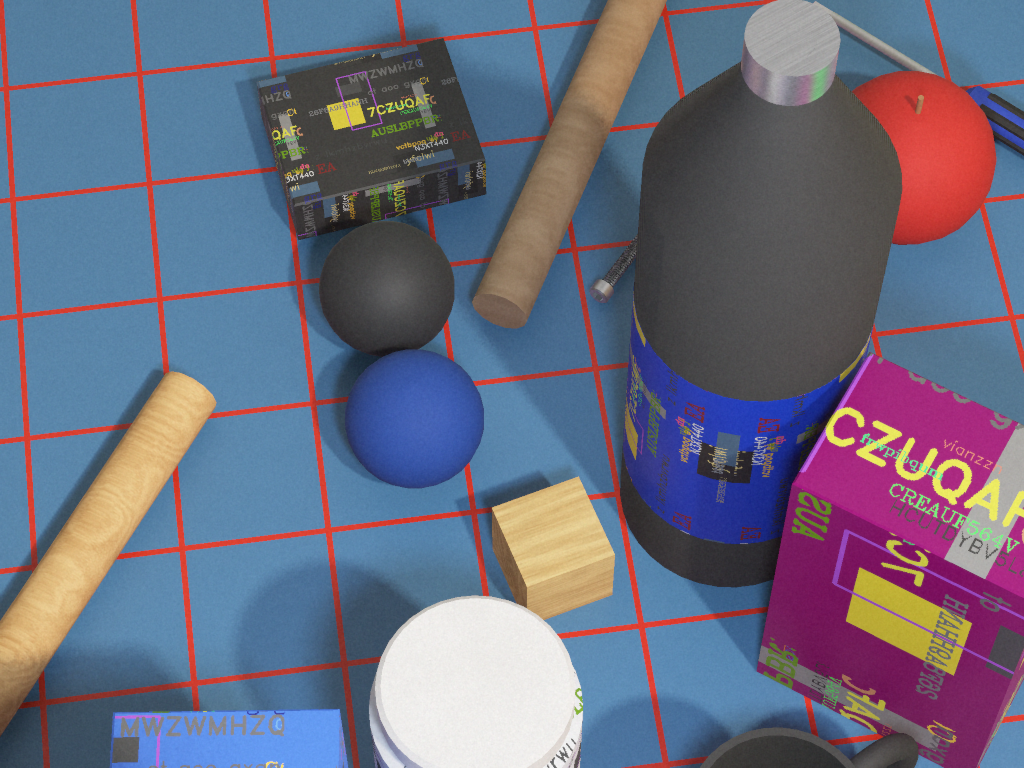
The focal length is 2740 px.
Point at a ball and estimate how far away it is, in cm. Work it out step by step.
Location: (386, 288)
Endpoints: (320, 302), (452, 273)
Size in the image = √((452 - 320)² + (302 - 273)²) = 135 px
True size ≈ 5.6 cm
Depth = focal length × true size / size in the image = 2740 × 5.6 / 135 = 113.7 cm
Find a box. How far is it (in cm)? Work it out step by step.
Location: (372, 138)
Endpoints: (275, 161), (469, 114)
Size in the image = √((469 - 275)² + (161 - 114)²) = 200 px
True size ≈ 8.7 cm
Depth = focal length × true size / size in the image = 2740 × 8.7 / 200 = 119.2 cm
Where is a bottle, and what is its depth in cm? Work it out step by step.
Location: (750, 294)
Endpoints: (634, 284), (877, 302)
Size in the image = √((877 - 634)² + (302 - 284)²) = 244 px
True size ≈ 8.5 cm
Depth = focal length × true size / size in the image = 2740 × 8.5 / 244 = 95.5 cm
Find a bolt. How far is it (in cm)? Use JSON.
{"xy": [614, 274], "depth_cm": 117.2}
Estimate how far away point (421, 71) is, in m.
1.198
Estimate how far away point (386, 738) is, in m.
0.938
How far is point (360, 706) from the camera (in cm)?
108.2
